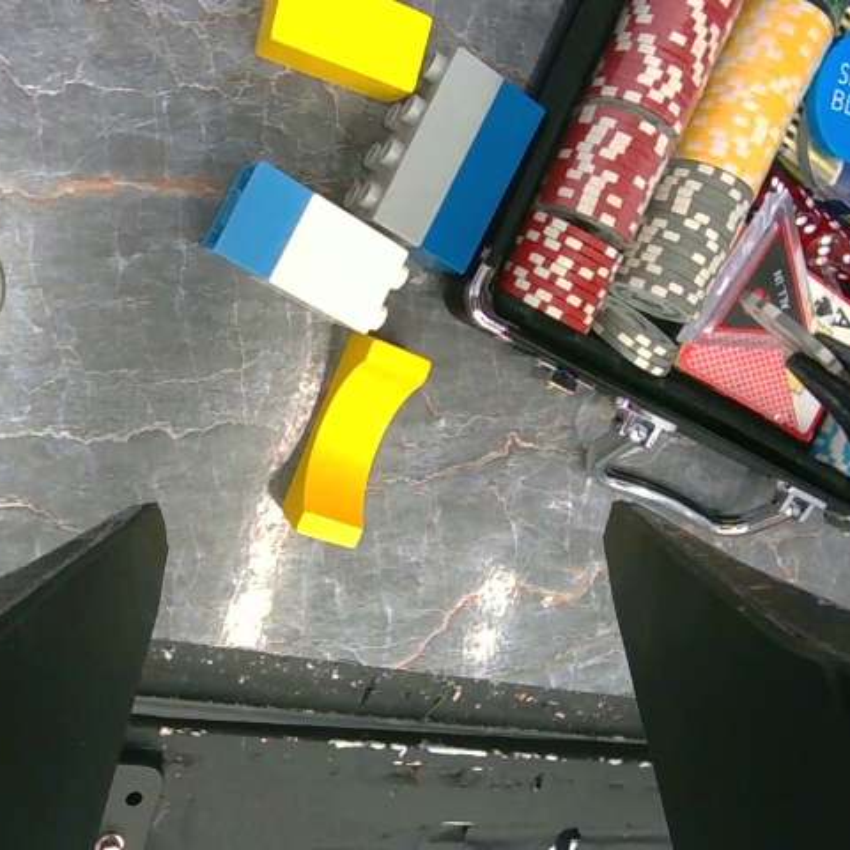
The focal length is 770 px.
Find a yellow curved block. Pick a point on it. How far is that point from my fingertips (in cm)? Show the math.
Where the fingertips would meet: at (384, 523), depth ~ 14.9 cm
Yellow curved block: at (349, 443), depth ~ 29.2 cm
Ahead = object depth - fingertip depth = 29.2 - 14.9 = 14.3 cm
Right of the fingertips ~ -1.5 cm
Down from the fingertips ~ -1.3 cm
Straight-line distance = sqrt(ahead**2 + right**2 + down**2) = sqrt(14.3**2 + (-1.5)**2 + (-1.3)**2) = 14.4 cm
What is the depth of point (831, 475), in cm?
34.7
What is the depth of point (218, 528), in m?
0.291
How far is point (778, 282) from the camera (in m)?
0.311
